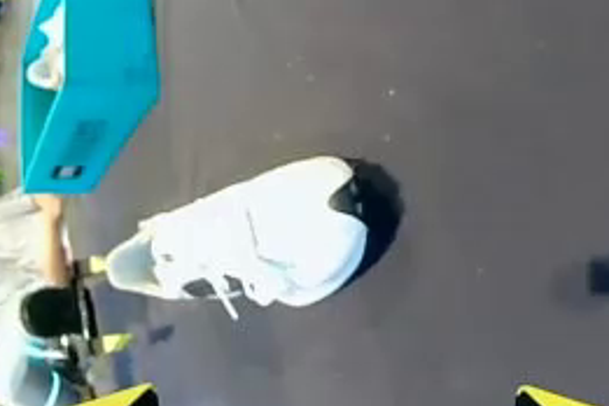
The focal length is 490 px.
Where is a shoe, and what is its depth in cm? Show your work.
Position in the image: (262, 234)
Edges: (218, 192), (261, 303)
Apparent size = √((261 - 218)² + (303 - 192)²) = 119 px
Real size ≈ 9.1 cm
Distance = focal length · real size / apparent size = 490 · 9.1 / 119 = 37.5 cm
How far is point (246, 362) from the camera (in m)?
0.501
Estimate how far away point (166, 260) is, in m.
0.410
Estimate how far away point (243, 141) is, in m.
0.482
